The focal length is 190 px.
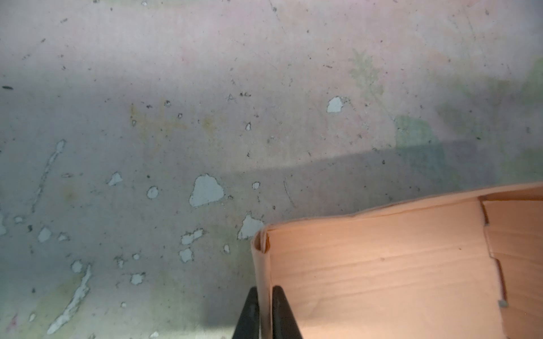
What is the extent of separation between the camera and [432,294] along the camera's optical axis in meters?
0.12

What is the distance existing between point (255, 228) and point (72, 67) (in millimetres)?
148

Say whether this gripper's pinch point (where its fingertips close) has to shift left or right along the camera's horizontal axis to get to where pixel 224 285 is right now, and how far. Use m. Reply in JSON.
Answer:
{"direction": "left", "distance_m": 0.023}

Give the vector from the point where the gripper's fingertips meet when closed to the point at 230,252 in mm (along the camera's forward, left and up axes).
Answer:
(24, 20, 12)

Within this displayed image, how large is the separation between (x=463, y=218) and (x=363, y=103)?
0.10 meters

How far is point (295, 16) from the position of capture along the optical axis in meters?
0.13

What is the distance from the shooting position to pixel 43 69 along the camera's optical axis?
11.8 centimetres

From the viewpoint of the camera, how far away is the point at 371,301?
0.393 feet

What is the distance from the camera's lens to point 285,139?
0.412ft

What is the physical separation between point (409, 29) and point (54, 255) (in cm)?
27.1

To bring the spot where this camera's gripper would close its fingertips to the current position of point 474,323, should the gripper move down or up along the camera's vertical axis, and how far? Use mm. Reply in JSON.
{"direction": "down", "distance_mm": 31}

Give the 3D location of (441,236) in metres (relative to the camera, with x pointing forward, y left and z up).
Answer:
(0.124, -0.116, -0.031)

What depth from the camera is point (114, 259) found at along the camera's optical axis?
0.11 metres

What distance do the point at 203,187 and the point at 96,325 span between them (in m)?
0.10

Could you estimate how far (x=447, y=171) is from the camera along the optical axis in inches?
5.21

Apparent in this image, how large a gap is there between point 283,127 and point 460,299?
6.07 inches

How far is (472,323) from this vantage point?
0.398 ft

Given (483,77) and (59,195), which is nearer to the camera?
(59,195)

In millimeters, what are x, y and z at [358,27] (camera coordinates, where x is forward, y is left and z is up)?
(135, -67, 105)

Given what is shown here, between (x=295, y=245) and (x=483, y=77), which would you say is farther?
(x=483, y=77)

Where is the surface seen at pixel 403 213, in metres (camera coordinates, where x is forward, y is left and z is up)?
(0.123, -0.091, -0.017)

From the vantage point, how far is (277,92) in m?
0.13

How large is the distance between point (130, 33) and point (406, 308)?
0.794ft

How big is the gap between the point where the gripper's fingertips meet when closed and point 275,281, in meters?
0.03
